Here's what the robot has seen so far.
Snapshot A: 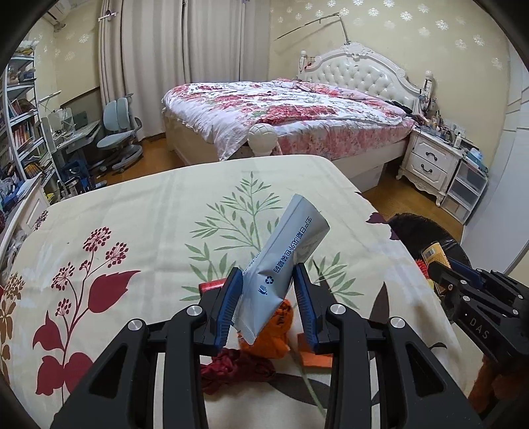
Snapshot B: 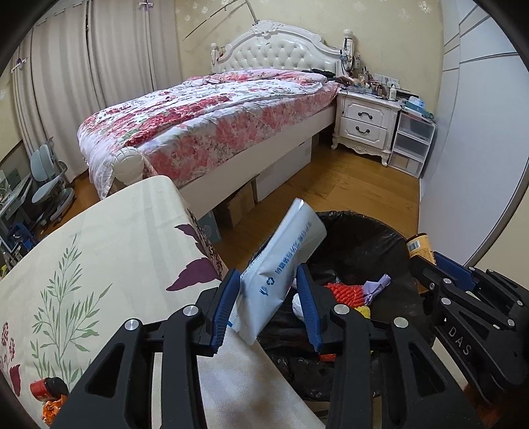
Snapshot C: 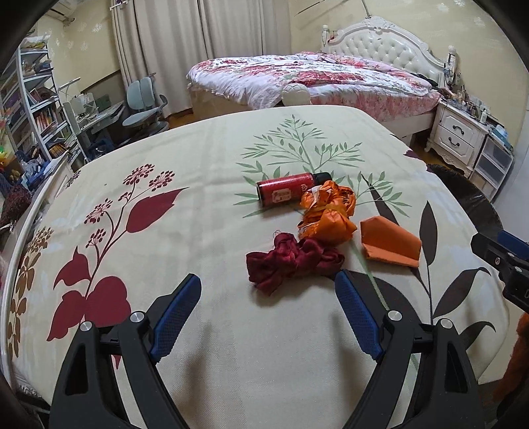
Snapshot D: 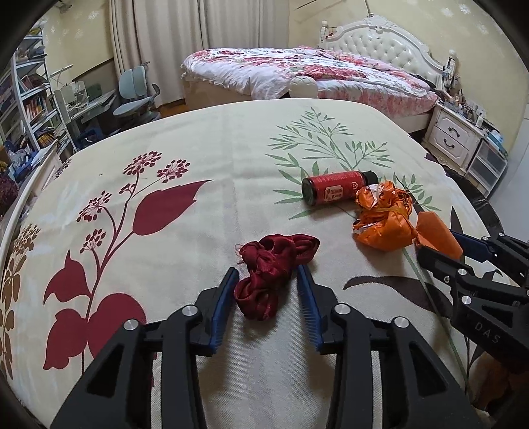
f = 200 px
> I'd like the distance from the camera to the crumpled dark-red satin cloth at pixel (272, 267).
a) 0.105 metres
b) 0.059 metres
a) 0.105 metres
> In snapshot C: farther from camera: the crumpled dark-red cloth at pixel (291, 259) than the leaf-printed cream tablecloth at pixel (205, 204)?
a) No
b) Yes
a) No
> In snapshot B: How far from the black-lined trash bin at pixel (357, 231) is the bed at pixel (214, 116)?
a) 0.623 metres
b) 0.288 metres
a) 0.623 metres
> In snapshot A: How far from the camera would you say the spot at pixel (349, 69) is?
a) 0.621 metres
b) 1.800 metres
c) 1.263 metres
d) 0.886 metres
b) 1.800 metres
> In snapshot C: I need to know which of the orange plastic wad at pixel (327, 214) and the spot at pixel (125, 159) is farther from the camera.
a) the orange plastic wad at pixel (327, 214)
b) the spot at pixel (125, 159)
b) the spot at pixel (125, 159)
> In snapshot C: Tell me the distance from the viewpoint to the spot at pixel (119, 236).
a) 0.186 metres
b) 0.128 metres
a) 0.186 metres
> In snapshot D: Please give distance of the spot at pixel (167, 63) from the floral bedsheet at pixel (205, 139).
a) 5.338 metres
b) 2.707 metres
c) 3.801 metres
b) 2.707 metres
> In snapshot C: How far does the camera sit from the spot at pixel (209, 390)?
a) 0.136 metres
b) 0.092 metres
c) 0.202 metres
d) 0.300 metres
b) 0.092 metres
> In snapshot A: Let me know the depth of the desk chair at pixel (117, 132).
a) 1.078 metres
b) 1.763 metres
b) 1.763 metres
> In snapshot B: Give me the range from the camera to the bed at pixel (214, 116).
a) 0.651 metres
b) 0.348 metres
a) 0.651 metres
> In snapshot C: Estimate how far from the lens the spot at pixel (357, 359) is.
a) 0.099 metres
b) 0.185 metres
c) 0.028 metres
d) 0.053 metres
a) 0.099 metres
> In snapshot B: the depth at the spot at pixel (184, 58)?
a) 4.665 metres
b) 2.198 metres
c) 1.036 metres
b) 2.198 metres
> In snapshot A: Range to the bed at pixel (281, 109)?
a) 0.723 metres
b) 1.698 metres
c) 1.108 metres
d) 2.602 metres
a) 0.723 metres
